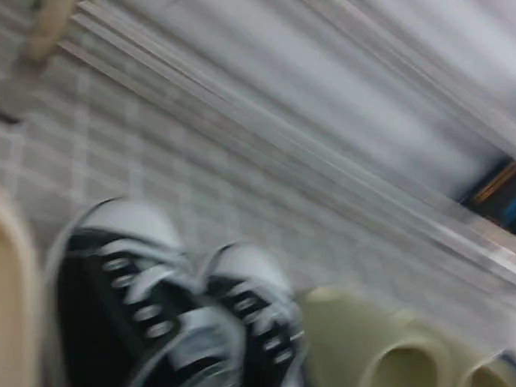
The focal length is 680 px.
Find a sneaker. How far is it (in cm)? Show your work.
Location: (151, 341)
Edges: (56, 372), (240, 365)
Size in pixels = √((240 - 56)² + (372 - 365)²) = 184 px
Physical size ≈ 10.2 cm
Depth = focal length × physical size / size in pixels = 680 × 10.2 / 184 = 37.7 cm
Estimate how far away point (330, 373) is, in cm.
48.8
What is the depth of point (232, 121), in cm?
75.6
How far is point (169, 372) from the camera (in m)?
0.344
